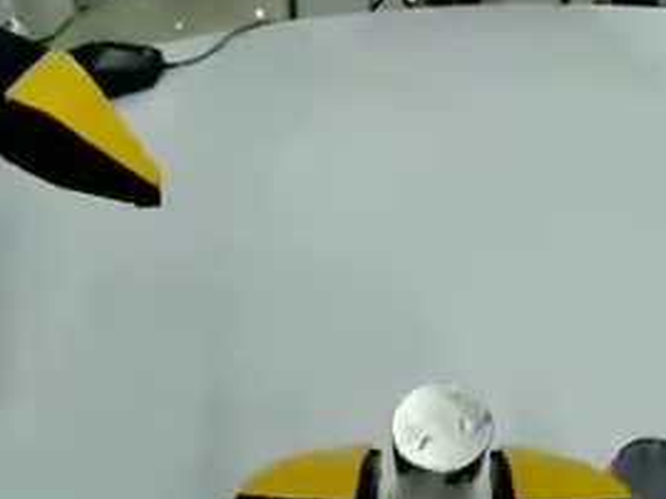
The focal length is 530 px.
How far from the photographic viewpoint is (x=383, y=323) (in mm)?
191

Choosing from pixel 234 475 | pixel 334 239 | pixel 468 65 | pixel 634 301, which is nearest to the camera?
pixel 234 475

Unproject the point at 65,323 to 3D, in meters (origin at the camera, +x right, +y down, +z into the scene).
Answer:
(-0.116, 0.033, 0.205)

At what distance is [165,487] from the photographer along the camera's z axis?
0.152 metres

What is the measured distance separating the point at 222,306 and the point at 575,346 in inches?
5.29

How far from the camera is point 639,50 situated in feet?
1.146

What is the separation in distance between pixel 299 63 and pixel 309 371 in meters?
0.249

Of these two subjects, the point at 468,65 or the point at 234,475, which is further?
the point at 468,65

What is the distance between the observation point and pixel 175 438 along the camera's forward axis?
165 millimetres

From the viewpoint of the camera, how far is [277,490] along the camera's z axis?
0.090m

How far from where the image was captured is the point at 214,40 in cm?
40.3

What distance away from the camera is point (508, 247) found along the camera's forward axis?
212 mm

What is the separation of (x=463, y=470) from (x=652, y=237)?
171 millimetres

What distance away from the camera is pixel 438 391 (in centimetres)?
10.0

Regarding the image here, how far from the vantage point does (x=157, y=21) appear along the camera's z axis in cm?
261.1

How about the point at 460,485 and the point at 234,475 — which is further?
the point at 234,475

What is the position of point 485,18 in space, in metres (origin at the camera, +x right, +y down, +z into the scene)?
(0.124, -0.195, 0.400)

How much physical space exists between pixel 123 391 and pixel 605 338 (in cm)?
17.8

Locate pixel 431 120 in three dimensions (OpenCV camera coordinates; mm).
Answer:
(55, -73, 288)

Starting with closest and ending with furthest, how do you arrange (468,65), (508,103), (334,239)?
(334,239), (508,103), (468,65)

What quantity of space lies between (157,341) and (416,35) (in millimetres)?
301

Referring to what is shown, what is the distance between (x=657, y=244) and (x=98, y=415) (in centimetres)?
24.0

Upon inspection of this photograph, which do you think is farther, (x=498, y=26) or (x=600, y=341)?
(x=498, y=26)
